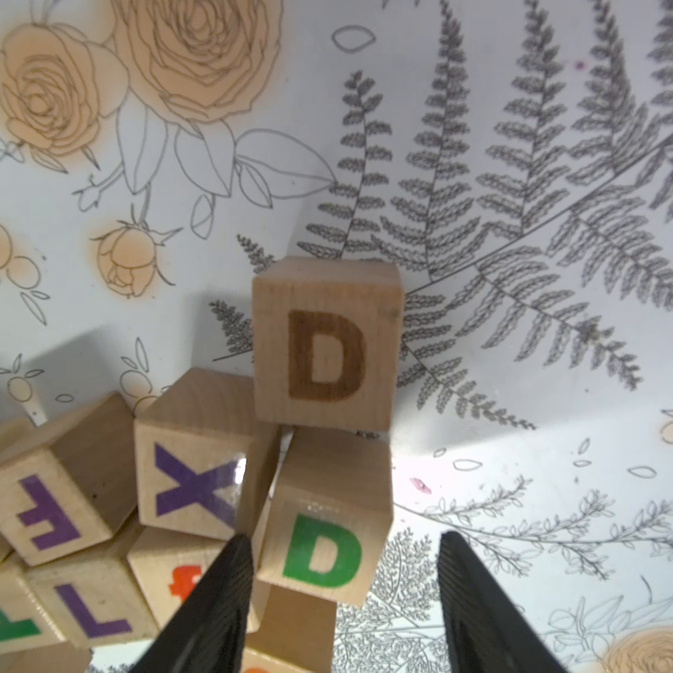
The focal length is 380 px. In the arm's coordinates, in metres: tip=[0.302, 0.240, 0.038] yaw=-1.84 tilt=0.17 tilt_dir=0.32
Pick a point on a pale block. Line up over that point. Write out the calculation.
Pale block: pixel (206, 447)
Where the gripper would land: (342, 553)
Gap right in the picture: about -0.031 m
Gap up in the picture: about 0.028 m
Picture right, in the arm's axes = (cos(yaw), sin(yaw)) = (cos(-1.84), sin(-1.84)) = (-0.266, -0.964)
Picture up, in the arm's axes = (-sin(yaw), cos(yaw)) = (0.964, -0.266)
Move = gap right * picture right + gap up * picture up = -0.031 * (-0.266, -0.964) + 0.028 * (0.964, -0.266) = (0.035, 0.022) m
Goal = tip + move = (0.302, 0.240) + (0.035, 0.022) = (0.337, 0.262) m
Length of the move = sqrt(0.035^2 + 0.022^2) = 0.041 m
Lined up to begin with (within 0.02 m)? 0.041 >= 0.02, so no
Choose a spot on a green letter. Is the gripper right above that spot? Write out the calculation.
Green letter: pixel (310, 529)
Where the gripper would land: (342, 553)
Gap right in the picture: about -0.007 m
Gap up in the picture: about 0.008 m
Picture right, in the arm's axes = (cos(yaw), sin(yaw)) = (cos(-1.84), sin(-1.84)) = (-0.266, -0.964)
Picture up, in the arm's axes = (-sin(yaw), cos(yaw)) = (0.964, -0.266)
Move = gap right * picture right + gap up * picture up = -0.007 * (-0.266, -0.964) + 0.008 * (0.964, -0.266) = (0.010, 0.005) m
Goal = tip + move = (0.302, 0.240) + (0.010, 0.005) = (0.312, 0.245) m
Length of the move = sqrt(0.010^2 + 0.005^2) = 0.011 m
Lined up (within 0.02 m)? 0.011 < 0.02, so yes
